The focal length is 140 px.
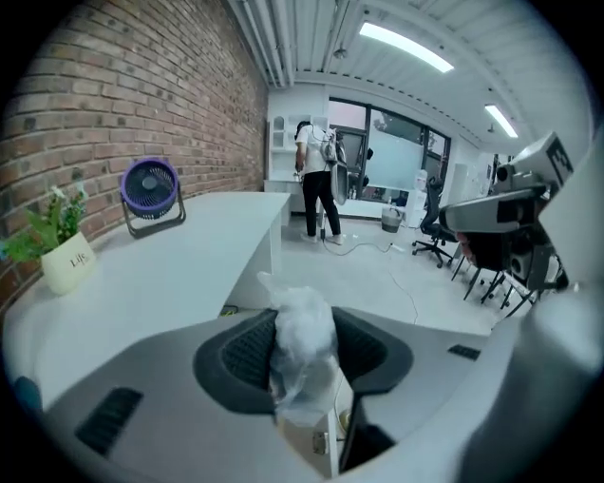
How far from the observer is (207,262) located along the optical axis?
21.3cm

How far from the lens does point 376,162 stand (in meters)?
2.727

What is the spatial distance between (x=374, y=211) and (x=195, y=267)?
3417 mm

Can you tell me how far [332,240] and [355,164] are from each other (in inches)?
76.45

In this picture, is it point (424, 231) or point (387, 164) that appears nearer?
point (424, 231)

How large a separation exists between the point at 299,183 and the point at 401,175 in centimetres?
266.6

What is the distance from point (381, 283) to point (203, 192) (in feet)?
5.431

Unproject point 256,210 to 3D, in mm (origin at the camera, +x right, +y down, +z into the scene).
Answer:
(-168, -115, 513)

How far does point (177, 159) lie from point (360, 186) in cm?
314.2

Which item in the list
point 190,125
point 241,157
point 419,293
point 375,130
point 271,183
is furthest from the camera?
point 375,130

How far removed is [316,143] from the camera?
1309mm

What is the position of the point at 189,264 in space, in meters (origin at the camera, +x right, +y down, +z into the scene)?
(-0.187, 0.039, 0.201)

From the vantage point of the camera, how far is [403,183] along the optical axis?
2.908 metres

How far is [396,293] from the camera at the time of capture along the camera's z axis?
110.5 cm

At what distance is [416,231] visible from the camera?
2.615 metres

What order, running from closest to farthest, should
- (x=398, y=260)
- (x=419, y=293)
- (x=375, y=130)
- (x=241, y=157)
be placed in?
(x=419, y=293) < (x=241, y=157) < (x=398, y=260) < (x=375, y=130)

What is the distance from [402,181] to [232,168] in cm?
357.7

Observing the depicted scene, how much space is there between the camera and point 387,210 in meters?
2.385

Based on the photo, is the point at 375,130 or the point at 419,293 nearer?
the point at 419,293

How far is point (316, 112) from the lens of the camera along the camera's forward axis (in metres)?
2.009

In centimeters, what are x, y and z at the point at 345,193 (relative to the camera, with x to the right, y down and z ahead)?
(48.2, -53.5, 151.8)

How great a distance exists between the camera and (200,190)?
830mm

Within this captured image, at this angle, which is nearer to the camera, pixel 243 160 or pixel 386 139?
pixel 243 160
